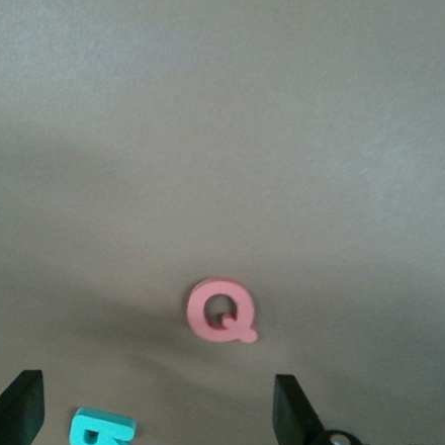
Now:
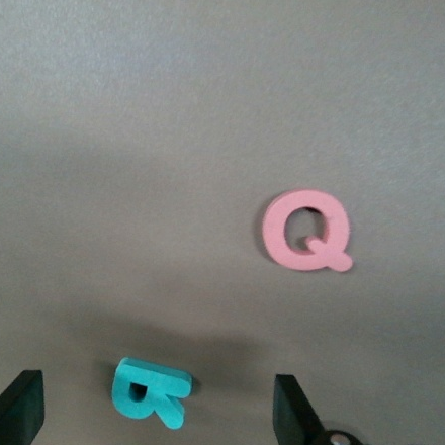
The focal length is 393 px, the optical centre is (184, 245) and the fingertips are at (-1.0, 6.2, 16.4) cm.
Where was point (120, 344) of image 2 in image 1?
[77, 397]
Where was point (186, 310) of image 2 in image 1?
[130, 371]
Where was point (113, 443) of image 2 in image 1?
out of view
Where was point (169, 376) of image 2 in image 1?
[117, 424]
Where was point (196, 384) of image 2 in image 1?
[139, 429]
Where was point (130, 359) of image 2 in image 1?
[85, 410]
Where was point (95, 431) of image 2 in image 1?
out of view
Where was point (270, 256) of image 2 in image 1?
[194, 330]
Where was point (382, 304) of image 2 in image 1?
[282, 367]
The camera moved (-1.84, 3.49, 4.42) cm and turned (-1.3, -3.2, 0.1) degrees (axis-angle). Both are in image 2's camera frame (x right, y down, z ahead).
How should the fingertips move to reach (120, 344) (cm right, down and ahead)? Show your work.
Same point in image 1: (77, 397)
Lens distortion: small
Corrected for the turn = (77, 397) rotated by (1.3, 3.2, -0.1) degrees = (101, 385)
Disparity in y = 385 - 344 = 41 px
Pixels from centre = 385 - 245 = 140 px
Depth = (focal length × move down - pixels from centre × move ahead) / disparity = (393 × 3.49 - 140 × 4.42) / 41 = (1371.57 - 618.8) / 41 = 752.77 / 41 = 18.4 cm
Right of the camera = (x - centre x) × depth / focal length = (120 - 184) × 18.4 / 393 = -3.0 cm
Down from the camera = (y - centre y) × depth / focal length = (344 - 245) × 18.4 / 393 = 4.6 cm
Offset = (right, down, depth) - fingertips = (-3.0, 4.6, 18.4) - (-1.0, 6.2, 16.4) = (-2.0, -1.6, 2.0) cm
Between the fingers? no
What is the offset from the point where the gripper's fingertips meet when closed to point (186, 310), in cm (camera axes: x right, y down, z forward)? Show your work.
Same point in image 1: (130, 371)
Lens distortion: small
Corrected for the turn = (130, 371) rotated by (1.3, 3.2, -0.1) degrees = (153, 361)
Disparity in y = 361 - 310 = 51 px
Pixels from centre = 361 - 245 = 116 px
Depth = (focal length × move down - pixels from centre × move ahead) / disparity = (393 × 3.49 - 116 × 4.42) / 51 = (1371.57 - 512.72) / 51 = 858.85 / 51 = 16.8 cm
Right of the camera = (x - centre x) × depth / focal length = (186 - 184) × 16.8 / 393 = 0.1 cm
Down from the camera = (y - centre y) × depth / focal length = (310 - 245) × 16.8 / 393 = 2.8 cm
Offset = (right, down, depth) - fingertips = (0.1, 2.8, 16.8) - (-1.0, 6.2, 16.4) = (1.1, -3.4, 0.4) cm
Between the fingers? no
